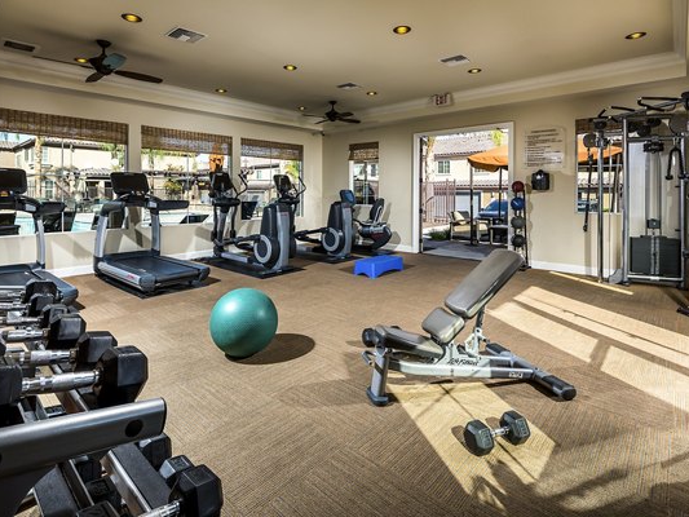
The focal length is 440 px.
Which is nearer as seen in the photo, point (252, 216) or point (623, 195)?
point (623, 195)

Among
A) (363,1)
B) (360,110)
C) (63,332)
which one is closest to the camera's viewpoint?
(63,332)

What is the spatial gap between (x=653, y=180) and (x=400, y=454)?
17.5 ft

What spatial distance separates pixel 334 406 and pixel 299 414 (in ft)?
0.66

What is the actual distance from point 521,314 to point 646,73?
3661 mm

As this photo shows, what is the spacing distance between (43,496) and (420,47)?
17.1ft

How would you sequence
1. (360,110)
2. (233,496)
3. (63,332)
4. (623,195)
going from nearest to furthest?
(63,332)
(233,496)
(623,195)
(360,110)

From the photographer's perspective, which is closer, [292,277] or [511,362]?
[511,362]

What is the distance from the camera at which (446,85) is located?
663cm

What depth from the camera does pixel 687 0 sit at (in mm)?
3338

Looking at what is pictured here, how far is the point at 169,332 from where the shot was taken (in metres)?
3.60

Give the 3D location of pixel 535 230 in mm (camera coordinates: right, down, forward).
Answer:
(2966, -432, 6833)

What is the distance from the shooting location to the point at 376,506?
64.3 inches

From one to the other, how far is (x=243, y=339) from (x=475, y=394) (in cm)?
149

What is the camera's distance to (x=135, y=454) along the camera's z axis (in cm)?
92

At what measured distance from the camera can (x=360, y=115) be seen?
338 inches

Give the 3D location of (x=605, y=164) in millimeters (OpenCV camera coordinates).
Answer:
(4166, -1497, 7041)

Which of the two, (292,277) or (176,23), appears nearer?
(176,23)

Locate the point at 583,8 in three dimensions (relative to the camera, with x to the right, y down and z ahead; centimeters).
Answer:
(215, -225, 397)

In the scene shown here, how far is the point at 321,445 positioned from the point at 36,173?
18.9 ft

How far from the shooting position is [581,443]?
6.65 ft

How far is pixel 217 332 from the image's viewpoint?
293 cm

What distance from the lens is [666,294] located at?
497 centimetres
